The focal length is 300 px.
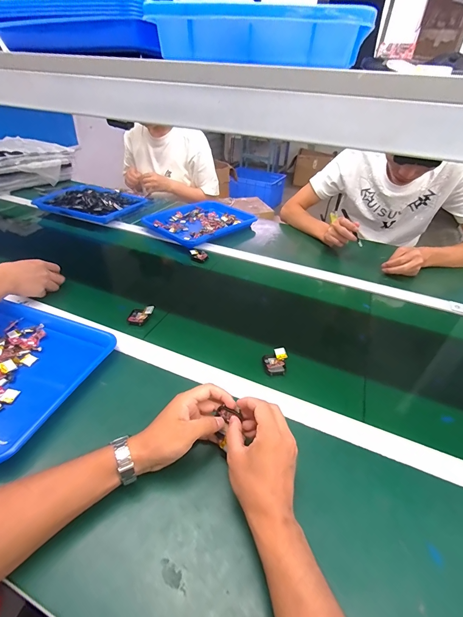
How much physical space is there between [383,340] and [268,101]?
0.949 meters

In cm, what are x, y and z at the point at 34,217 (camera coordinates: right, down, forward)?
(-79.1, -36.6, 120.1)

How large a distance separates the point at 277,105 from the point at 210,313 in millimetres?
1282

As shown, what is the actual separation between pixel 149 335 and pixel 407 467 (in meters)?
0.467

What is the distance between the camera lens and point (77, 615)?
0.282 meters

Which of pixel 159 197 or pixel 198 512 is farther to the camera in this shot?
pixel 159 197

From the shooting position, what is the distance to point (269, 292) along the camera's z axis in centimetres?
140.5

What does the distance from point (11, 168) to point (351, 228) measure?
1.192 metres

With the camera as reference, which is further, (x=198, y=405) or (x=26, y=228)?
(x=26, y=228)

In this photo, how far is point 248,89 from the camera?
0.280m

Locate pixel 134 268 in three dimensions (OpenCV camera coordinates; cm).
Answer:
(-46.4, -19.0, 143.5)

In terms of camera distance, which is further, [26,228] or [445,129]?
[26,228]

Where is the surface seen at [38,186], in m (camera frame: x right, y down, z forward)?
(-0.761, -0.482, 1.178)

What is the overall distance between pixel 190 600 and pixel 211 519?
70 mm

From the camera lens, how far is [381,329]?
103.6 centimetres

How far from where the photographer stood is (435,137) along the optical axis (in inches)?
9.72

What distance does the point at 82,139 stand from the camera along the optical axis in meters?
2.210

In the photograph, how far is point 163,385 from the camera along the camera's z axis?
18.77 inches

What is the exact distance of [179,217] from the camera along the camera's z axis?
3.249 feet

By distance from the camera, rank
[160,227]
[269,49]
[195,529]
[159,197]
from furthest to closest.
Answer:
[159,197] > [160,227] > [195,529] > [269,49]

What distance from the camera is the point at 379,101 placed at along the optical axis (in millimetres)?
246

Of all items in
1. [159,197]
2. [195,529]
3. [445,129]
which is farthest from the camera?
[159,197]

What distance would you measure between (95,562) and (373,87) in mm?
518
